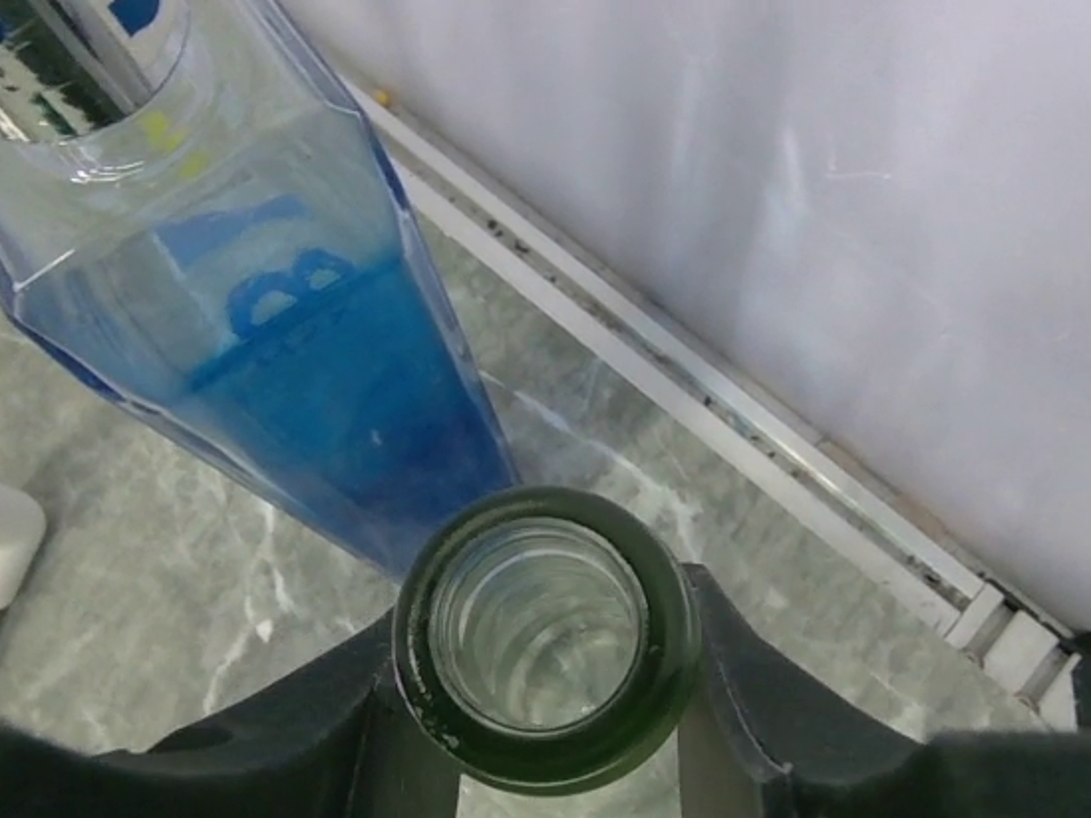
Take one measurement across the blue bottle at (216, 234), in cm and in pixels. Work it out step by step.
Actual size ≈ 5.8 cm
Opposite edges: (35, 339), (376, 143)
Size in pixels = sqrt((376 - 35)^2 + (339 - 143)^2) = 393 px
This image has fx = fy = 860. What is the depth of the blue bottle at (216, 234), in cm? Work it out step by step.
Depth = focal length * actual size / size in pixels = 860 * 5.8 / 393 = 12.7 cm
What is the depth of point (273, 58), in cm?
12.6
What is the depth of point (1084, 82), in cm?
19.9
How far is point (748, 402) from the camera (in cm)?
42.6
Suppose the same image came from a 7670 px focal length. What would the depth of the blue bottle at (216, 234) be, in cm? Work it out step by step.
Depth = focal length * actual size / size in pixels = 7670 * 5.8 / 393 = 113.2 cm
